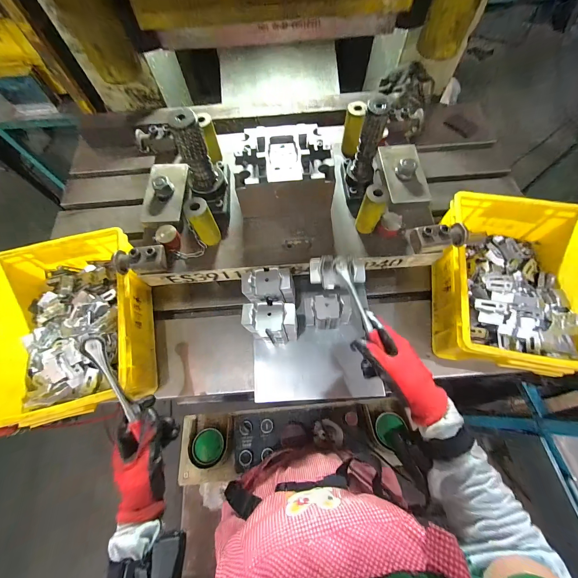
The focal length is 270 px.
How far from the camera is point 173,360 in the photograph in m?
0.580

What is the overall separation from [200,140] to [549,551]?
2.301 ft

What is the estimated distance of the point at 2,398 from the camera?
0.490 meters

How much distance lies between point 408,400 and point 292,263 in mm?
299

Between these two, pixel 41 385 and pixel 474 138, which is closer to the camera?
pixel 41 385

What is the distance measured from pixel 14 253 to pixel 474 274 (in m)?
0.954

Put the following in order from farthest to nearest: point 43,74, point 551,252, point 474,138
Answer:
point 43,74
point 474,138
point 551,252

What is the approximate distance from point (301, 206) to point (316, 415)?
0.494 meters

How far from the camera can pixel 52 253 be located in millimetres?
568

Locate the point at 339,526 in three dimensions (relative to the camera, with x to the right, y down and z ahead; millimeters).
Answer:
(46, 216, 246)

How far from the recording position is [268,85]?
3.301 ft

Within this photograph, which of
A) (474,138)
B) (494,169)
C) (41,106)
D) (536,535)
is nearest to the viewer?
(536,535)

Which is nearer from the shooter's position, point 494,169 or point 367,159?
point 367,159

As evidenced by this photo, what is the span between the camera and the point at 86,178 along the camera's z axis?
0.826 m

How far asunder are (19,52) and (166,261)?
1.094 meters

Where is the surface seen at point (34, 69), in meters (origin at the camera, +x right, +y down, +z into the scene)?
(-0.903, -0.779, 0.958)

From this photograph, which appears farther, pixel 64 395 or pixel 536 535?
pixel 64 395

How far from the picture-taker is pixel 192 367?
1.905 feet

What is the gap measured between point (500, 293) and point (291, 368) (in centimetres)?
43.8

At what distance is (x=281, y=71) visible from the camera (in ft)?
3.401

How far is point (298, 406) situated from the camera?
67.6 cm

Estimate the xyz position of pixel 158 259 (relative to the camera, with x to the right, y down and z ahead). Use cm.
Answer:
(-24.1, -5.4, 49.7)

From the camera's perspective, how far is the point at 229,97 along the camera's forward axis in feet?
3.320
